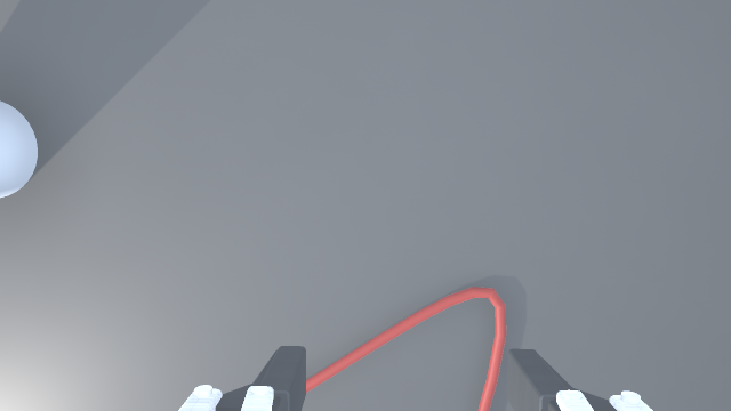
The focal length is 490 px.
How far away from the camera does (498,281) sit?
0.256 meters

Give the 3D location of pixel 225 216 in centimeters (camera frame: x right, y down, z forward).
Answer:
(-7.3, 0.6, 25.5)

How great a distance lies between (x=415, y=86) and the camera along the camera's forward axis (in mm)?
248

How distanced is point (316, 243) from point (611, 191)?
15.5cm

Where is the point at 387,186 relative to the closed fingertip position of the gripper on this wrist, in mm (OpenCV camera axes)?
(-2, -66, 89)

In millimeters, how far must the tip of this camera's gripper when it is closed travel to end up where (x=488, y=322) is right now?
108

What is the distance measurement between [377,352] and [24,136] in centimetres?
21.0

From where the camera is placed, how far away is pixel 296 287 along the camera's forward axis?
258 mm

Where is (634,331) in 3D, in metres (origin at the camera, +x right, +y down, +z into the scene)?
(0.142, 0.067, 0.258)

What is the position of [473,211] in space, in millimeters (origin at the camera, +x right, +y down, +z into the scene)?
(56, 3, 253)

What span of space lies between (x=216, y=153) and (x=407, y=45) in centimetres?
11.2

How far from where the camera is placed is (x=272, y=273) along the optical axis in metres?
0.258

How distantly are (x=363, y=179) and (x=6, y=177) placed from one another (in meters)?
0.172

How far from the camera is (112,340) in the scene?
0.262 meters

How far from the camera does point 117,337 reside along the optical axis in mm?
262

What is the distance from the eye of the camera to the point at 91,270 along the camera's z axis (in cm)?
25.9

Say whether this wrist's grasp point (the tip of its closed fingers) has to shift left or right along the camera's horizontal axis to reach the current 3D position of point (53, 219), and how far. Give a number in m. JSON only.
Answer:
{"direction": "left", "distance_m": 0.178}

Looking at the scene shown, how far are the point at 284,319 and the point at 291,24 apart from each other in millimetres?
152

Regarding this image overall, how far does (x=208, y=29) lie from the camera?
0.808 feet

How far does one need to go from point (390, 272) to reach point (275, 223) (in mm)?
65

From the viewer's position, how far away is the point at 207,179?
0.832 feet
